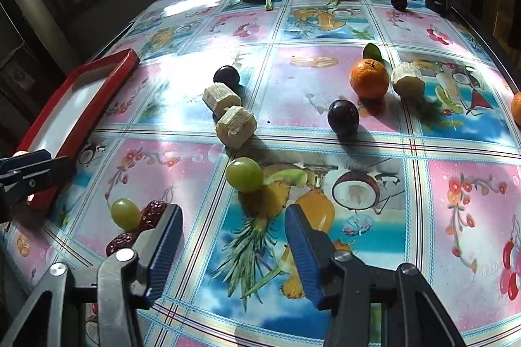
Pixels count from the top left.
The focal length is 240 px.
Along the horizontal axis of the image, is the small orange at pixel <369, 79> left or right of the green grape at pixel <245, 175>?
Right.
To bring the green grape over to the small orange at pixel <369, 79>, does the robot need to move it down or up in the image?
Up.
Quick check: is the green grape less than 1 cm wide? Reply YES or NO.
NO.
